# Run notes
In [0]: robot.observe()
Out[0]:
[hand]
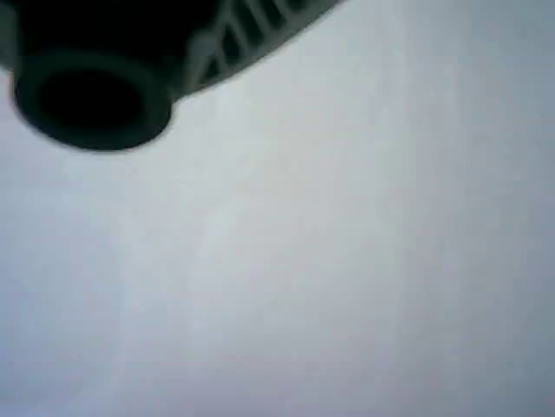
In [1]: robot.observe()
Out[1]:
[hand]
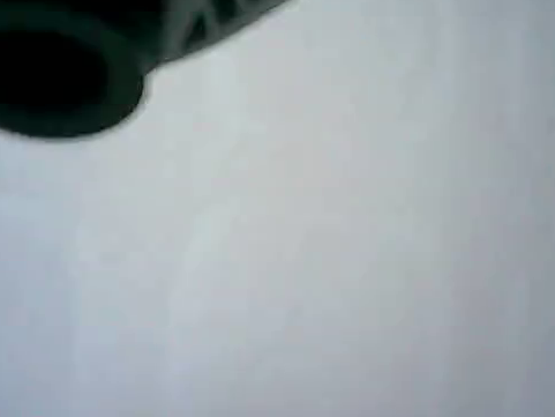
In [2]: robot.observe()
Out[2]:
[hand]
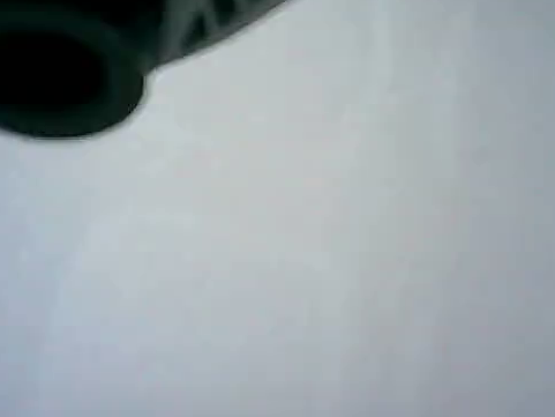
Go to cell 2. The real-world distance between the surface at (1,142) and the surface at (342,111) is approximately 154 mm.
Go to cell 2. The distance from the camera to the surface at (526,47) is 227 mm.
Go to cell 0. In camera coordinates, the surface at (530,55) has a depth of 227 mm.
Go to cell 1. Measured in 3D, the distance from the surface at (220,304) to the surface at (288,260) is 40 mm.
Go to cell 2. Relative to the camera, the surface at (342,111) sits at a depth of 233 mm.
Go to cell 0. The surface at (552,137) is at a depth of 235 mm.
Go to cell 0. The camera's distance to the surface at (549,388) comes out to 263 mm.
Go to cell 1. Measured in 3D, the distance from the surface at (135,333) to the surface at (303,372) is 83 mm.
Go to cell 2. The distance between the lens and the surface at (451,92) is 231 mm.
